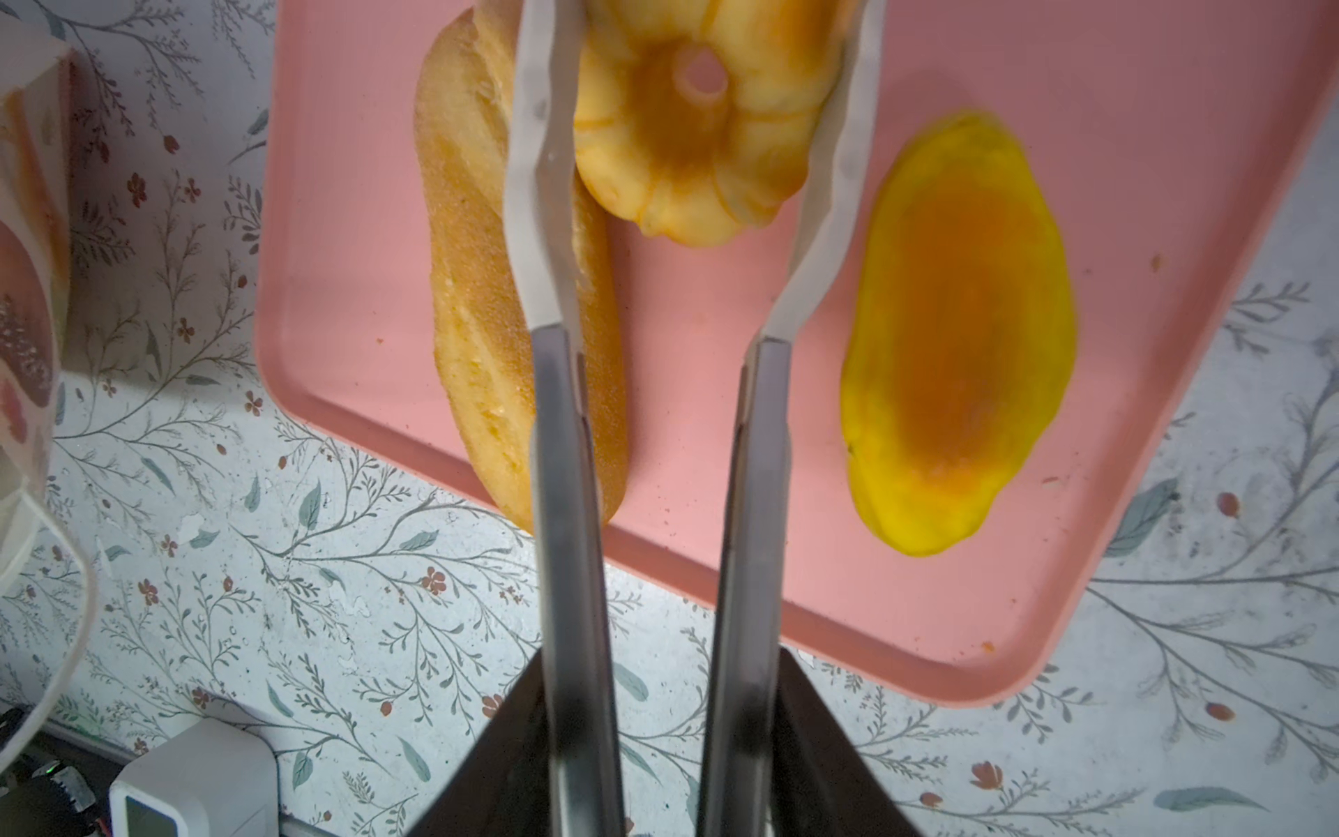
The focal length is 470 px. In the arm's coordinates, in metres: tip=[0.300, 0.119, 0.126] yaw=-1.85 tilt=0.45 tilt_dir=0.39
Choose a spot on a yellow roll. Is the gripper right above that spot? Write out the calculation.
Yellow roll: pixel (956, 333)
Going straight down, the gripper lands at: (660, 674)
Error right in the picture ≈ 0.069 m
Error up in the picture ≈ 0.064 m
Picture right, in the arm's axes = (cos(yaw), sin(yaw)) = (cos(-1.85), sin(-1.85)) = (-0.276, -0.961)
Picture up, in the arm's axes = (-sin(yaw), cos(yaw)) = (0.961, -0.276)
Move = error right × picture right + error up × picture up = 0.069 × (-0.276, -0.961) + 0.064 × (0.961, -0.276) = (0.042, -0.084) m
Target = tip + move = (0.300, 0.119) + (0.042, -0.084) = (0.342, 0.035) m
Length of the move = √(0.042² + (-0.084)²) = 0.094 m
Lined up (within 0.02 m)? 0.094 ≥ 0.02, so no
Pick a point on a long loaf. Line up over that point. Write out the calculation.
Long loaf: pixel (471, 290)
Going straight down, the gripper lands at: (660, 674)
Error right in the picture ≈ -0.083 m
Error up in the picture ≈ 0.079 m
Picture right, in the arm's axes = (cos(yaw), sin(yaw)) = (cos(-1.85), sin(-1.85)) = (-0.276, -0.961)
Picture up, in the arm's axes = (-sin(yaw), cos(yaw)) = (0.961, -0.276)
Move = error right × picture right + error up × picture up = -0.083 × (-0.276, -0.961) + 0.079 × (0.961, -0.276) = (0.099, 0.058) m
Target = tip + move = (0.300, 0.119) + (0.099, 0.058) = (0.399, 0.177) m
Length of the move = √(0.099² + 0.058²) = 0.115 m
Lined up to begin with (within 0.02 m)? 0.115 ≥ 0.02, so no
